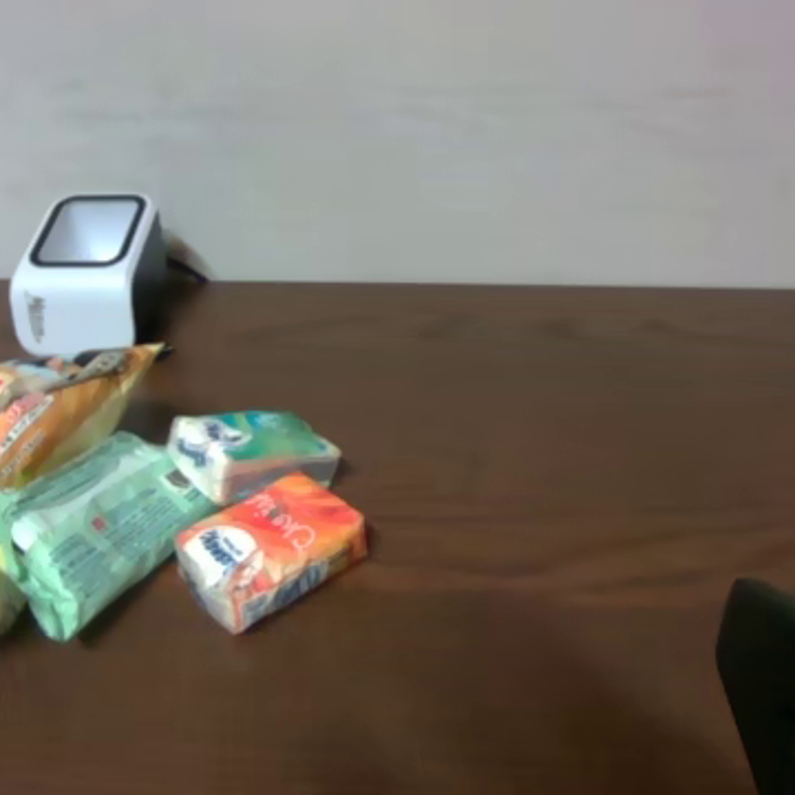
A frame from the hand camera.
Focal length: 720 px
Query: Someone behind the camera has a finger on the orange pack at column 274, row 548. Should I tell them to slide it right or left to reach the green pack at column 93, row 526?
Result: Left.
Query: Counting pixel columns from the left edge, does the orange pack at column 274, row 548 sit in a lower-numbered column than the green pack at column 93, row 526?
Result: No.
